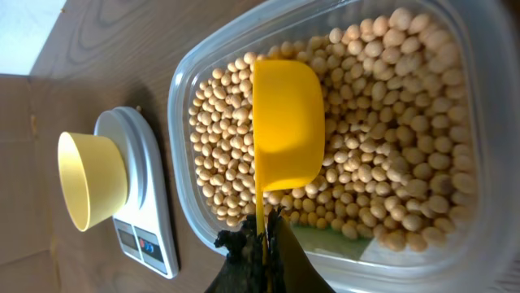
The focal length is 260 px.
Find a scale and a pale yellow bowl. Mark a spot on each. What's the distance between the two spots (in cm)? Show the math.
Scale: at (141, 219), depth: about 33.8 cm
Pale yellow bowl: at (93, 173), depth: about 27.6 cm
Gap in the image plane: about 7.0 cm
Depth gap = 33.8 - 27.6 = 6.2 cm
Total distance = sqrt(gap in the image plane^2 + depth gap^2) = sqrt(7.0^2 + 6.2^2) = 9.4 cm
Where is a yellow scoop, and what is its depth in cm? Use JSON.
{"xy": [288, 100], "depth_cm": 11.1}
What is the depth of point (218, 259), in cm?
27.6
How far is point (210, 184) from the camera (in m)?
0.168
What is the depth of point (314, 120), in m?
0.113
